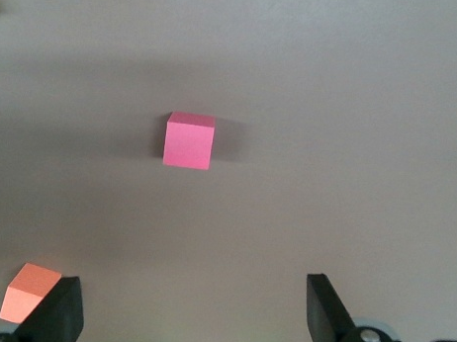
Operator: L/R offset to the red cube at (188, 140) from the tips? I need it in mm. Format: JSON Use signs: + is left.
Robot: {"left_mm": 28}
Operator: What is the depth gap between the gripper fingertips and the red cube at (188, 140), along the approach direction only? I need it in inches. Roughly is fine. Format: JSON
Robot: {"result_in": 13}
